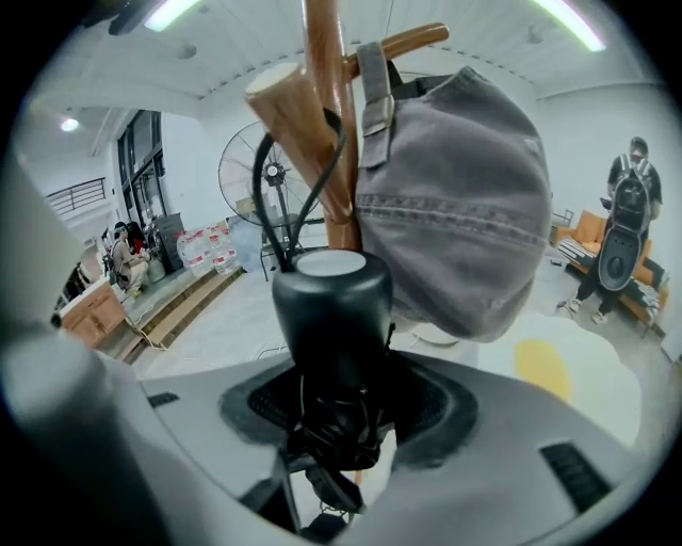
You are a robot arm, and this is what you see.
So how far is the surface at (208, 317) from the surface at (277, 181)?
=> The distance is about 1.41 m.
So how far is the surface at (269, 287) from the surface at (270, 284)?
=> The distance is about 0.07 m.
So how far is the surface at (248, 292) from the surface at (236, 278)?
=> The distance is about 0.56 m.
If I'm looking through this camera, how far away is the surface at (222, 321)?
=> The depth is 1.19 m.
